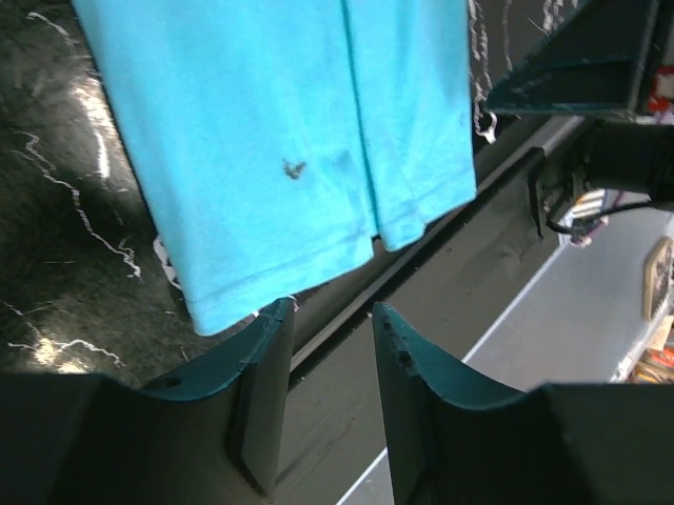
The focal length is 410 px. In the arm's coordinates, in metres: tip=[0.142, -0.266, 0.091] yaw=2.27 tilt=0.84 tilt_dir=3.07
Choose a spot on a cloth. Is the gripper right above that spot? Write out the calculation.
Cloth: at (293, 130)
Spot straight below the gripper: (243, 259)
Error right in the image ≈ 0.032 m
Error up in the image ≈ 0.062 m
Image right, in the arm's axes = (cos(yaw), sin(yaw)) = (cos(2.27), sin(2.27)) = (-0.644, 0.765)
Image up, in the arm's axes = (-sin(yaw), cos(yaw)) = (-0.765, -0.644)
Move = error right × image right + error up × image up = 0.032 × (-0.644, 0.765) + 0.062 × (-0.765, -0.644) = (-0.068, -0.015) m
New position = tip + move = (0.142, -0.266) + (-0.068, -0.015) = (0.074, -0.281) m
Length of the move = √((-0.068)² + (-0.015)²) = 0.070 m
Lined up (within 0.02 m)? 0.070 ≥ 0.02, so no
